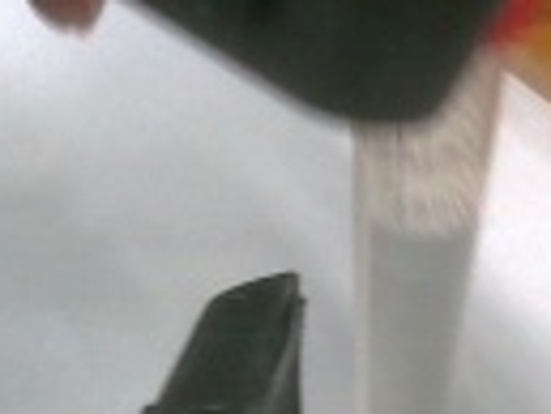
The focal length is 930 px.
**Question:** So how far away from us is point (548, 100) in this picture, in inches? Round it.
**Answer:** 13 inches or so.

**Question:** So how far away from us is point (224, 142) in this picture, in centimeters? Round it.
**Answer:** 34 centimeters or so.

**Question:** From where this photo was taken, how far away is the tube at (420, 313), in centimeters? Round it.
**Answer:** Estimated at 12 centimeters.

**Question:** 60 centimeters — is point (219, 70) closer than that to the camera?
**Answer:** yes

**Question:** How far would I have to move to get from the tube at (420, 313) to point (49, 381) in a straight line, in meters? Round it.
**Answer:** The distance is about 0.17 meters.

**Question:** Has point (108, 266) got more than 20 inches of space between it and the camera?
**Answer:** no

